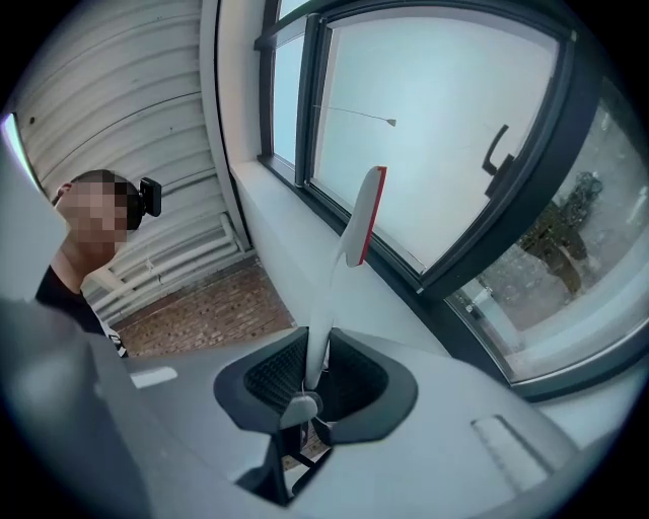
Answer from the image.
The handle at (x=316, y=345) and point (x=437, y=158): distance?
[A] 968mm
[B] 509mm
B
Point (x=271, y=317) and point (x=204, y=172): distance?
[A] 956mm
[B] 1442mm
B
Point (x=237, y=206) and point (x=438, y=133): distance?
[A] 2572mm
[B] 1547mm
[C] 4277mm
B
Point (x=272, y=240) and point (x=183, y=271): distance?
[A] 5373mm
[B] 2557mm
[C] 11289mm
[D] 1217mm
D
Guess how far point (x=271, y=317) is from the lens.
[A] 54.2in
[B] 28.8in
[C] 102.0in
A
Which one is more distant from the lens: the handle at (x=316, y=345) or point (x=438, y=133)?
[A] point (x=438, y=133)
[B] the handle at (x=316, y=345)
A
